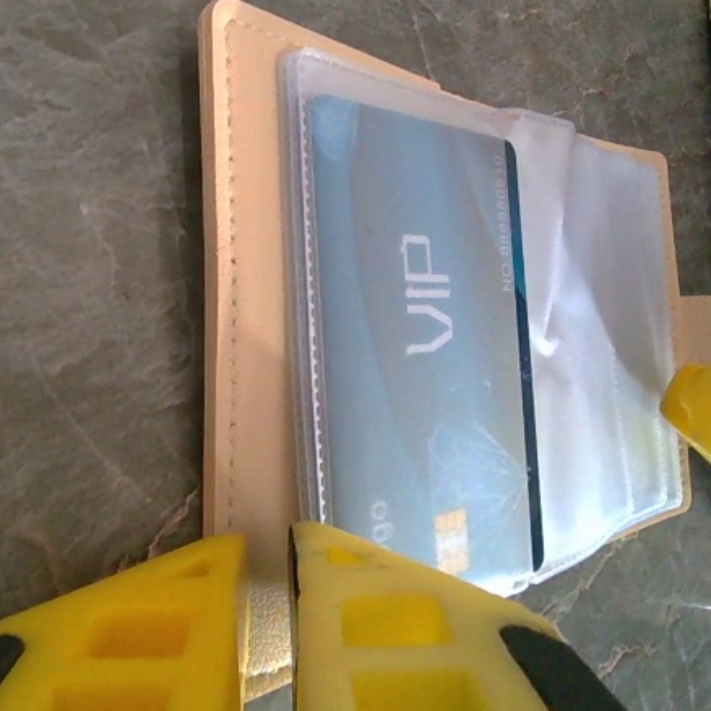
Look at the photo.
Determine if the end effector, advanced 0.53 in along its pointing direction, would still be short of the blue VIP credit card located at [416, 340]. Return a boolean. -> True
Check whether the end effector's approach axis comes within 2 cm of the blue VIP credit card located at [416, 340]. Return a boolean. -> False
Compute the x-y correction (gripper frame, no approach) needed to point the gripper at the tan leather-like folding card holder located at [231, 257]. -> Left by 0.3 in, then up by 1.6 in
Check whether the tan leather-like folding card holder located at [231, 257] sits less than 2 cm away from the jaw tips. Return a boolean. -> False
